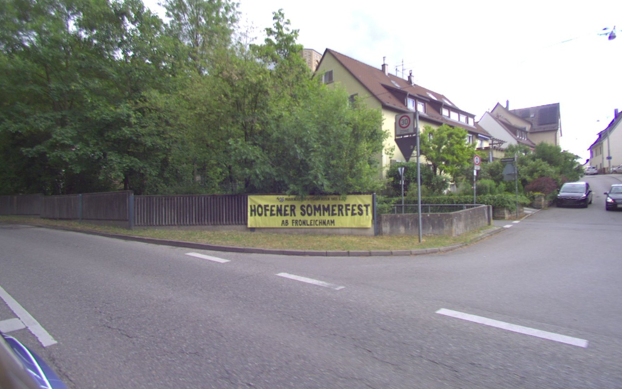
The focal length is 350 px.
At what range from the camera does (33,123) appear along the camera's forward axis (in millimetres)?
15662

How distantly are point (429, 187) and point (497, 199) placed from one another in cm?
893

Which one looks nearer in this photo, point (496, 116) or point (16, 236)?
point (16, 236)

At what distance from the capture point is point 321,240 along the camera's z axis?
381 inches

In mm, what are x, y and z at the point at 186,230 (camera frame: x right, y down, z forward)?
(-3995, 1115, 11469)

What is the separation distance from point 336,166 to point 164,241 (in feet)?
18.5

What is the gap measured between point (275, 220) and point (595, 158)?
77230mm

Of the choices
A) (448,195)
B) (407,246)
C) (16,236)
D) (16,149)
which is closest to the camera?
(407,246)

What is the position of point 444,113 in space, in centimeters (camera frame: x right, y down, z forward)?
(1335, -787, 3509)

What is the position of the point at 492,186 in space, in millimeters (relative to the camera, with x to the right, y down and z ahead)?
(11027, -481, 21272)

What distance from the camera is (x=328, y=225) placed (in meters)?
11.2

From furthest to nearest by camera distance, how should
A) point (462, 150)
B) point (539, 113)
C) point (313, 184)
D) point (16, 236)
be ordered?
point (539, 113) > point (462, 150) > point (16, 236) > point (313, 184)

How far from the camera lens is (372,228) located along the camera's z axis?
11.1m

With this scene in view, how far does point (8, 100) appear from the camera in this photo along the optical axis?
1714 centimetres

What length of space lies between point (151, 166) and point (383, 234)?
39.9 ft

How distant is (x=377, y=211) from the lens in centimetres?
1121

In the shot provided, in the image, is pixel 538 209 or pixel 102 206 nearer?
pixel 102 206

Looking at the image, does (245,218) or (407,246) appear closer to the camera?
(407,246)

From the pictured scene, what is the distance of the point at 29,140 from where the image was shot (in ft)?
62.1

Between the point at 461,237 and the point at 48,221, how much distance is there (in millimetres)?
16607

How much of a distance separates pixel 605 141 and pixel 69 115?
75.7 m

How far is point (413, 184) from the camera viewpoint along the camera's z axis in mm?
23309

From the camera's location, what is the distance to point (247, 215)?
37.3ft
